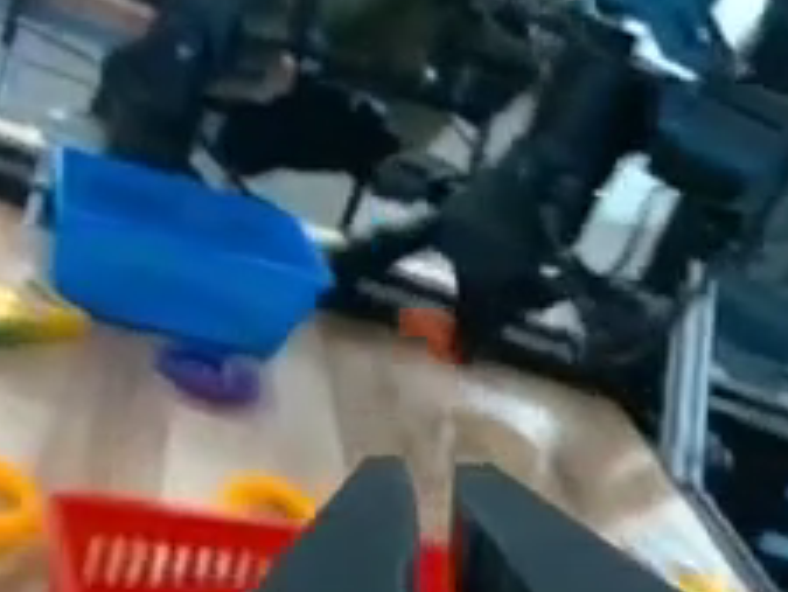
With the red basket seen at (155, 569) as the fixed target, is the blue basket seen at (187, 264) moved down or up in the image? down
In camera depth, does carrying the red basket seen at (155, 569) to the blue basket seen at (187, 264) take it farther from the lens or closer to the lens? farther
Which way, right or left, should the red basket seen at (155, 569) be shifted to be centred horizontally in the image? right
left or right: which way must the blue basket seen at (187, 264) shift to be centred horizontally in the frame? right
